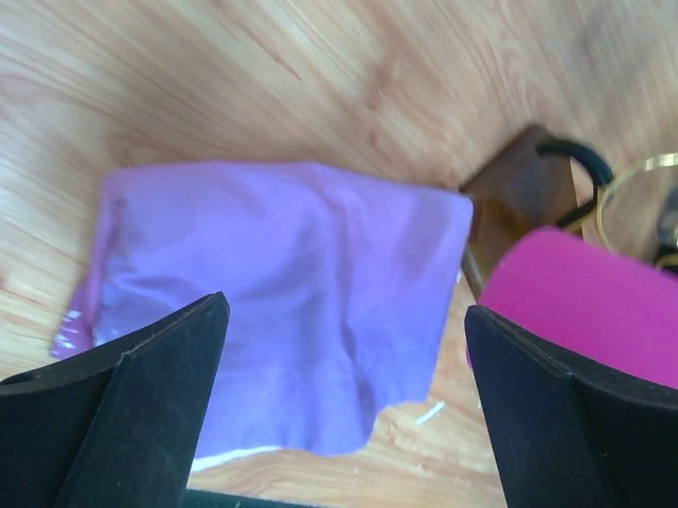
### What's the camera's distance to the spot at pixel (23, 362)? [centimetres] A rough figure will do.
Looks like 20 centimetres.

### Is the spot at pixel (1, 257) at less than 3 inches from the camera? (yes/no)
no

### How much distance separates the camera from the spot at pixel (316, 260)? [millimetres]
Approximately 225 millimetres.

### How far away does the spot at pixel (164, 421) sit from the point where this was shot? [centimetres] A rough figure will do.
The spot at pixel (164, 421) sits about 10 centimetres away.

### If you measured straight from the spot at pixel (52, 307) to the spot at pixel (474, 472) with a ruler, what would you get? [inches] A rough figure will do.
Around 18 inches.

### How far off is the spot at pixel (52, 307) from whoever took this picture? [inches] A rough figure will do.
Depth: 8 inches.

